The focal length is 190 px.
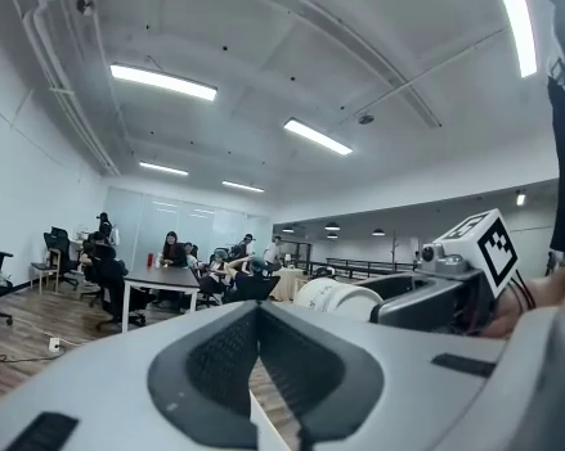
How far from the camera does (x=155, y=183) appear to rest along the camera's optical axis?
15.688ft

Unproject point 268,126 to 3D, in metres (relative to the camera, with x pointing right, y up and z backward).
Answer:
(-0.249, 2.025, -3.678)

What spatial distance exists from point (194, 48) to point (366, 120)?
241.6 cm

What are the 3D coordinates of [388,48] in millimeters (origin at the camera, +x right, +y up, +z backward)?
(1253, 1903, -1565)

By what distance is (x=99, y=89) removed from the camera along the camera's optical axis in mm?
1950

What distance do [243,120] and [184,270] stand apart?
3.017m

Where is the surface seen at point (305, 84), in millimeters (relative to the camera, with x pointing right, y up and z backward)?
(412, 2121, -2535)

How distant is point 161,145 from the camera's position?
14.216 feet

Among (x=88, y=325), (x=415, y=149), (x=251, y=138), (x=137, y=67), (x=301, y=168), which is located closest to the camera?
(x=137, y=67)

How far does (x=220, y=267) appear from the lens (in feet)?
10.990

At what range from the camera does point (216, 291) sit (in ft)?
11.006

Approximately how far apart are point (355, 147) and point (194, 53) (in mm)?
3548

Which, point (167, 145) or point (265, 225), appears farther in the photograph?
point (265, 225)

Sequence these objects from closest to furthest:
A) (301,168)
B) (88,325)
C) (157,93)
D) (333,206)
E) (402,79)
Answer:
(88,325)
(402,79)
(157,93)
(333,206)
(301,168)

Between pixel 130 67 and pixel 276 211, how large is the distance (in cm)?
568.5

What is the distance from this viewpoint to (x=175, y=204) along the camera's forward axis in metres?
5.048

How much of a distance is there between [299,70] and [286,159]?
9.444ft

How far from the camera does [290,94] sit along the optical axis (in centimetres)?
277.7

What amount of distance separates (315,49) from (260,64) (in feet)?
2.574

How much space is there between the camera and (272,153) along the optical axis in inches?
189.85

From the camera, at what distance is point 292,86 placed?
102.52 inches

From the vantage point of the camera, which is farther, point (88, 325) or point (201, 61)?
point (201, 61)
